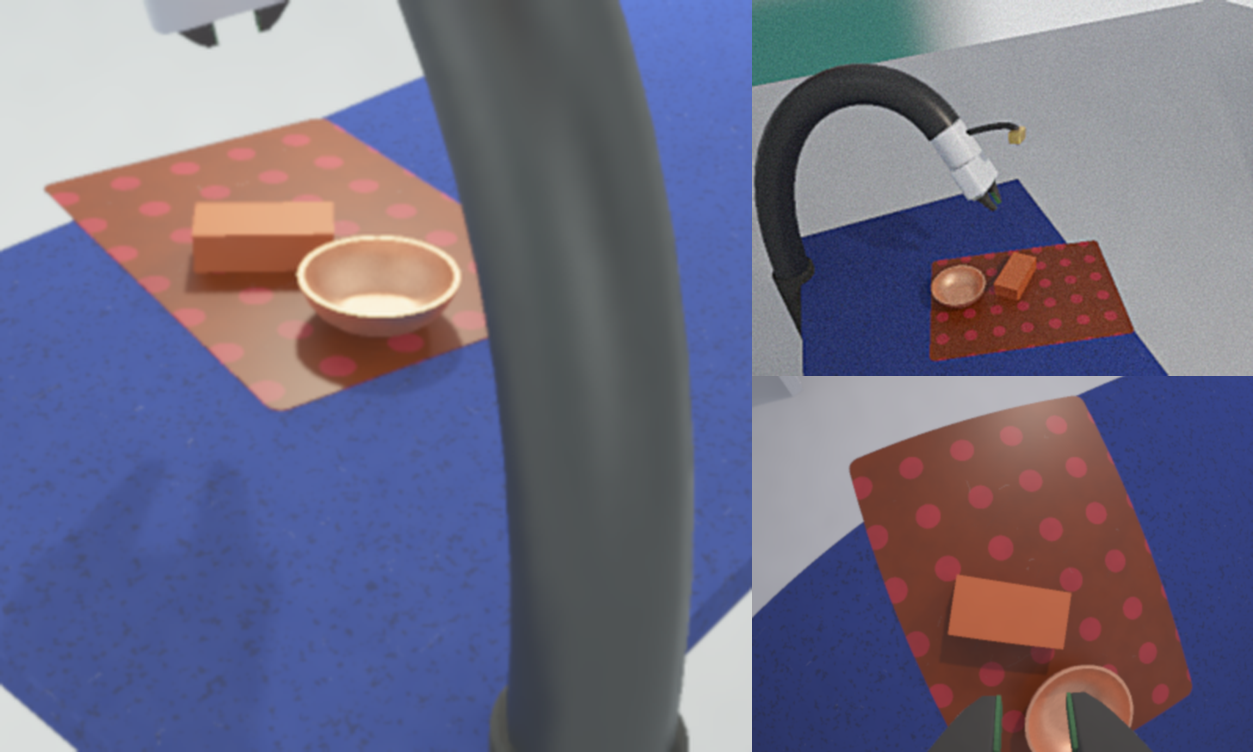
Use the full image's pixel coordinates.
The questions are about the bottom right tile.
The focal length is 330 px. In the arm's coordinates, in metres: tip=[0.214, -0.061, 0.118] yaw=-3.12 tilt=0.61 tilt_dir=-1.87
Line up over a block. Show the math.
Block: pixel (1009, 612)
Going straight down, the gripper lands at: (989, 644)
Gap right in the picture ~ 0.016 m
Gap up in the picture ~ 0.031 m
Picture right, in the arm's axes = (cos(yaw), sin(yaw)) = (cos(-3.12), sin(-3.12)) = (-1.000, -0.022)
Picture up, in the arm's axes = (-sin(yaw), cos(yaw)) = (0.022, -1.000)
Move = gap right * picture right + gap up * picture up = 0.016 * (-1.000, -0.022) + 0.031 * (0.022, -1.000) = (-0.015, -0.031) m
Goal = tip + move = (0.214, -0.061) + (-0.015, -0.031) = (0.199, -0.092) m
Length of the move = sqrt((-0.015)**2 + (-0.031)**2) = 0.034 m
Already lined up (within 0.02 m)? 0.034 >= 0.02, so no
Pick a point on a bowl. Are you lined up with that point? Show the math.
Bowl: pixel (1053, 714)
Going straight down, the gripper lands at: (989, 644)
Gap right in the picture ~ 0.059 m
Gap up in the picture ~ -0.075 m
Picture right, in the arm's axes = (cos(yaw), sin(yaw)) = (cos(-3.12), sin(-3.12)) = (-1.000, -0.022)
Picture up, in the arm's axes = (-sin(yaw), cos(yaw)) = (0.022, -1.000)
Move = gap right * picture right + gap up * picture up = 0.059 * (-1.000, -0.022) + (-0.075) * (0.022, -1.000) = (-0.061, 0.074) m
Goal = tip + move = (0.214, -0.061) + (-0.061, 0.074) = (0.153, 0.013) m
Length of the move = sqrt((-0.061)**2 + 0.074**2) = 0.096 m
Lined up (within 0.02 m)? 0.096 >= 0.02, so no
